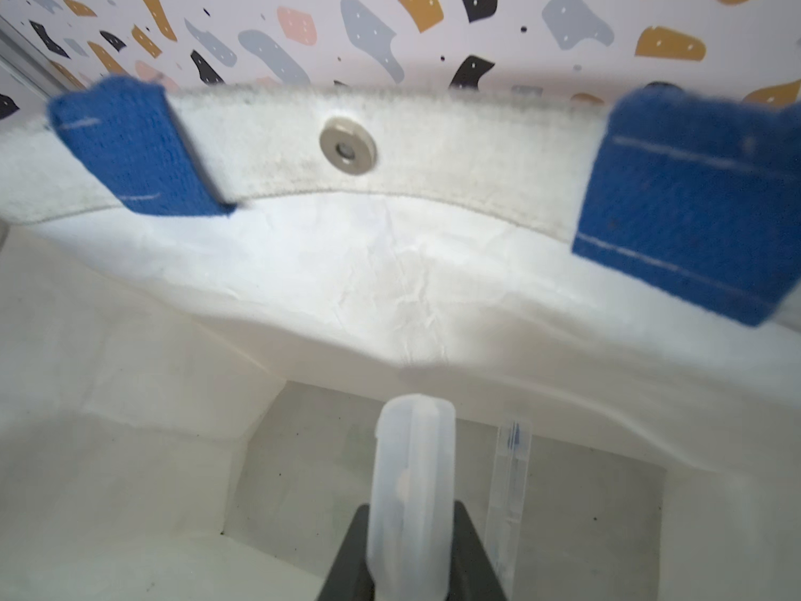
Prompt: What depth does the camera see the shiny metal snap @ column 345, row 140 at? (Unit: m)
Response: 0.090 m

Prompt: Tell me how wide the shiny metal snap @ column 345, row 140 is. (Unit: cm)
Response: 1.5 cm

